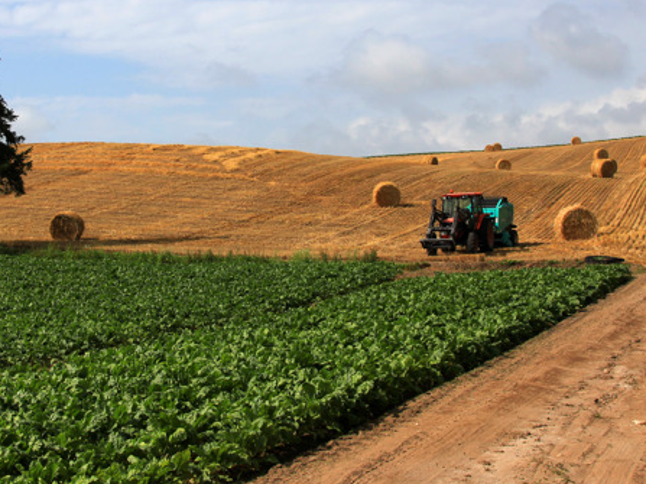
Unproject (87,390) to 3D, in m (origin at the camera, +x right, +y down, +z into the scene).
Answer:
(-2.94, 1.84, 10.26)

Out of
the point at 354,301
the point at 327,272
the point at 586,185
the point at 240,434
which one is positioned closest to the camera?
the point at 240,434

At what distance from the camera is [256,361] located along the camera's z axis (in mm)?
11820

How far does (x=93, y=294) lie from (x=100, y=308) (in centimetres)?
291

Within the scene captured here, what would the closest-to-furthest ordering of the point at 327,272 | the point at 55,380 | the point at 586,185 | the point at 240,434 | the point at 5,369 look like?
the point at 240,434 < the point at 55,380 < the point at 5,369 < the point at 327,272 < the point at 586,185

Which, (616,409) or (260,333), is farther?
(260,333)

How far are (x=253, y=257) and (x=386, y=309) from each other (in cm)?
1462

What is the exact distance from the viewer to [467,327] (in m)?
15.2

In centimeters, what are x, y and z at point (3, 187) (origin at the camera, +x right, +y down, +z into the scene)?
(-1530, -260, 3809)

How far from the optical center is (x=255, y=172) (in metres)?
53.6

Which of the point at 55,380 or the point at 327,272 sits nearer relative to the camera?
the point at 55,380

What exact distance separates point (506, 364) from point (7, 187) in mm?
30810

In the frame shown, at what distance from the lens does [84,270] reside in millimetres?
26894

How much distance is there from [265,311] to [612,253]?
54.8 ft

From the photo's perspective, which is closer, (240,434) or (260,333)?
(240,434)

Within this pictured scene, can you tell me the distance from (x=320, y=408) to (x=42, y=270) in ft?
64.5

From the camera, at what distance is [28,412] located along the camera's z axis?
360 inches

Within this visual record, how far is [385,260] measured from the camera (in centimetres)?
3065

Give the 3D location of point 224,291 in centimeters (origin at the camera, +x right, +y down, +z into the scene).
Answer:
(-260, 126, 2159)

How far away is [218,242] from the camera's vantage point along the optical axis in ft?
123

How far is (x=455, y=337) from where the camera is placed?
14.0 meters

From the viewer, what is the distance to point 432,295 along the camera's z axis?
62.8 ft

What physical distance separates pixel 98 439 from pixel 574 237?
28.8 metres
